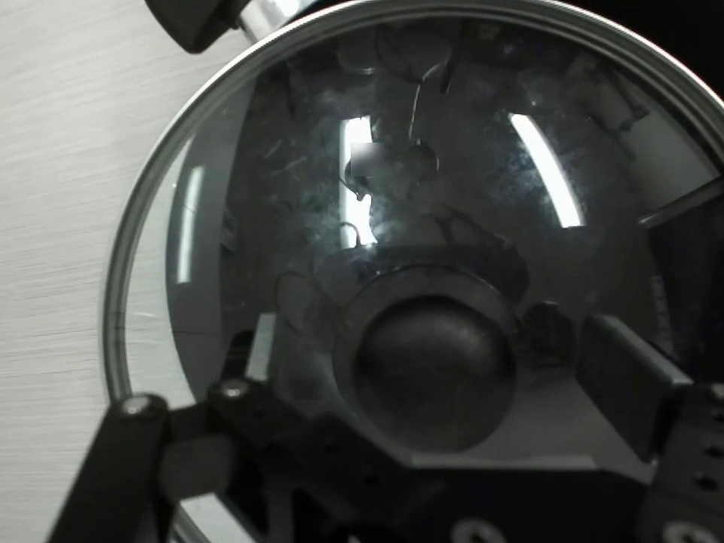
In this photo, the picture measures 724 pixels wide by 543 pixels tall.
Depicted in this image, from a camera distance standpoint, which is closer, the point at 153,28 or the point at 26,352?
the point at 153,28

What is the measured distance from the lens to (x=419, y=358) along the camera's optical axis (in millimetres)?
166

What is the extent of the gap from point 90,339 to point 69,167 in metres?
0.121

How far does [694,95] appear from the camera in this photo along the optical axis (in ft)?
0.564

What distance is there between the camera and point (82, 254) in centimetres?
36.8

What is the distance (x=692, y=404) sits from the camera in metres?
0.118

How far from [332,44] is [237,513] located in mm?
154

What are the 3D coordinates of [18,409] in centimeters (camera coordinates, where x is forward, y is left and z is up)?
(41.5, 26.8, -10.7)

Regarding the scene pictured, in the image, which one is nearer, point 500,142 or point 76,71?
point 500,142

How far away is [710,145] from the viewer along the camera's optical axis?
17.8 cm

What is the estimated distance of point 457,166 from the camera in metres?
0.190

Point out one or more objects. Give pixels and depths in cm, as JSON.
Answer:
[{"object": "knob", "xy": [434, 377], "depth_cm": 16.5}]

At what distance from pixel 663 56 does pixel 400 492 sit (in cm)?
15.6

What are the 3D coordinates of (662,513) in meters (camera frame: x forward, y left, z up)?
(0.079, -0.041, -0.033)

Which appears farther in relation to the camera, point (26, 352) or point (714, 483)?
point (26, 352)

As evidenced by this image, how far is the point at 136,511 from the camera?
0.082 meters

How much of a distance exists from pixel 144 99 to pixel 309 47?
0.591 ft

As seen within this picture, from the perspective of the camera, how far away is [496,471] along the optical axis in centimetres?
9.8
